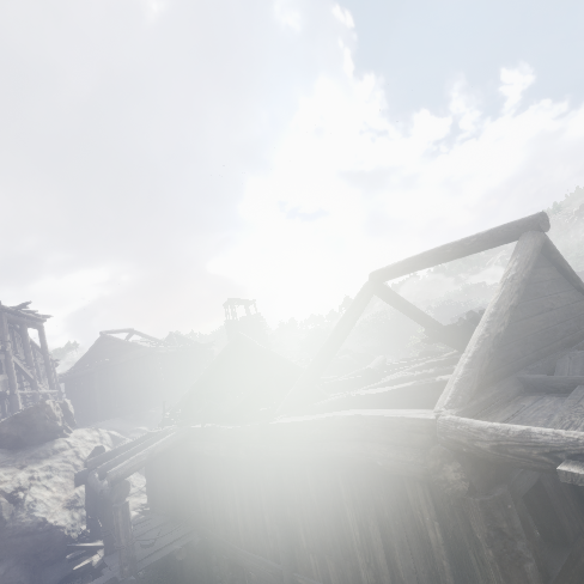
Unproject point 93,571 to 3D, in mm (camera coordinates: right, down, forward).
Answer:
(-6888, 9775, 13446)

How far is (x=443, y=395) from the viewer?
211 inches

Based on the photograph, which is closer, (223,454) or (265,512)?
(265,512)

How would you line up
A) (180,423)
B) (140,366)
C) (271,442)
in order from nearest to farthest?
(271,442), (180,423), (140,366)

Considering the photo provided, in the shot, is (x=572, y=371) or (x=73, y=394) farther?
(x=73, y=394)

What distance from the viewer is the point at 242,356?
19.0 metres

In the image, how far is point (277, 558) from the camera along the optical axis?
8163 millimetres

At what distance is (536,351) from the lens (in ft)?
22.7

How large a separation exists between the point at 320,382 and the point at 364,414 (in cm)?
507

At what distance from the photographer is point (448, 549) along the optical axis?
4811 mm

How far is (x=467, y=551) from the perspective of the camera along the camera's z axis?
15.3ft

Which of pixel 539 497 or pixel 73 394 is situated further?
pixel 73 394

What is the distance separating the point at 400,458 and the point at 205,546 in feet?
28.3

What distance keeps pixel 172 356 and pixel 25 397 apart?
1531 cm

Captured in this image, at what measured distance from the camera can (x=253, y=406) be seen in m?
11.1

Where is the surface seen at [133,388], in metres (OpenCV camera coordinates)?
(-15.19, 9.36, 37.08)

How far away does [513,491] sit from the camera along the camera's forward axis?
189 inches

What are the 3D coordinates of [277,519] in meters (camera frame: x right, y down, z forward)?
(-0.30, 4.71, 7.86)

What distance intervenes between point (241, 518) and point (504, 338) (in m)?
7.49

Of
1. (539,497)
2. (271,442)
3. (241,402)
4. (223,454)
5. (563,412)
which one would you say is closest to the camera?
(563,412)

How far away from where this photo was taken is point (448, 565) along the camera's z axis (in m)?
4.77

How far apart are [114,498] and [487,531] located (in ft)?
32.3

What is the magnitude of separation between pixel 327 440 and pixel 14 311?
2696 centimetres
